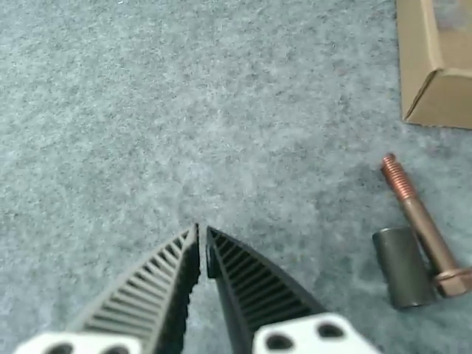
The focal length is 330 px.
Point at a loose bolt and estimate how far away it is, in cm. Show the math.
Pixel: (418, 221)
Endpoints: (402, 167), (461, 294)
Size in pixels = √((461 - 402)² + (294 - 167)²) = 140 px
Actual size ≈ 6.5 cm
Depth = focal length · actual size / size in pixels = 330 · 6.5 / 140 = 15.3 cm
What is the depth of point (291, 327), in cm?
7.2
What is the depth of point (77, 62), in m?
0.218
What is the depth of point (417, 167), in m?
0.174
